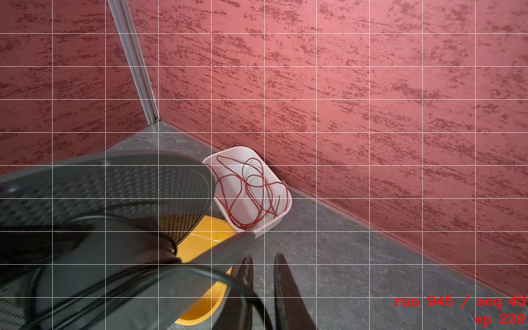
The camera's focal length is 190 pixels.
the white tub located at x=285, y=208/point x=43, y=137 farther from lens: Point x=43, y=137
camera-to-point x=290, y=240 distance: 444 millimeters
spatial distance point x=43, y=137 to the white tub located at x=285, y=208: 657 millimeters
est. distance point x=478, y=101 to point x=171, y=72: 699 millimeters
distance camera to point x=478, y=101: 280 millimeters
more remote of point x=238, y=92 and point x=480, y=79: Point x=238, y=92
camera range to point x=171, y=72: 579 millimeters
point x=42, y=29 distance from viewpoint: 421 millimeters
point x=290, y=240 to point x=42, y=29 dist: 731 millimeters
